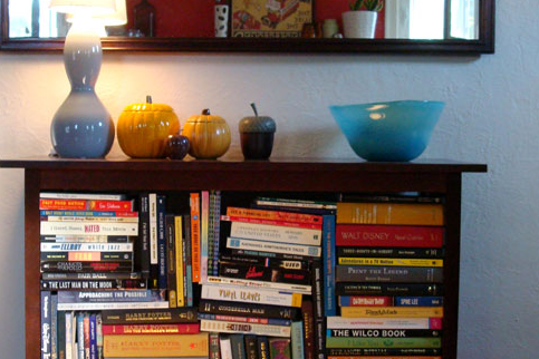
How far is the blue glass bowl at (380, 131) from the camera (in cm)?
169.7
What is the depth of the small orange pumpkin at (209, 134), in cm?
171.9
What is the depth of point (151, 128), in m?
1.711
